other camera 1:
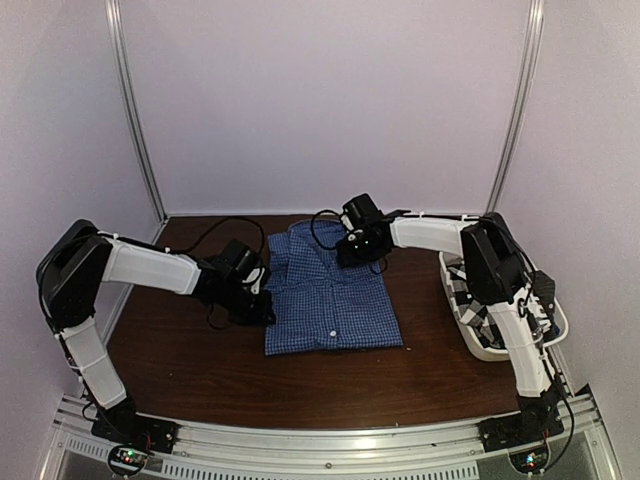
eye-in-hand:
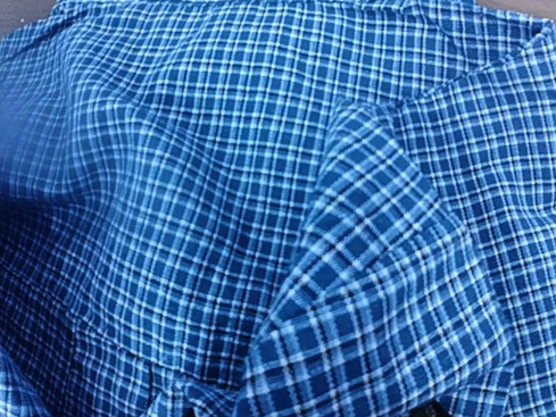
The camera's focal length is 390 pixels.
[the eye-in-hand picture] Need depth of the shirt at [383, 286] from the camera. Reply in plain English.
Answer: I'd say 84mm.
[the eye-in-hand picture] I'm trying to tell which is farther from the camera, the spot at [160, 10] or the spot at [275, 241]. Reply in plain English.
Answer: The spot at [160, 10] is more distant.
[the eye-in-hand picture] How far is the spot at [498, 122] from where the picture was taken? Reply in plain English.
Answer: About 112mm from the camera.
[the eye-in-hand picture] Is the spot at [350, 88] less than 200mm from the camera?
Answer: yes
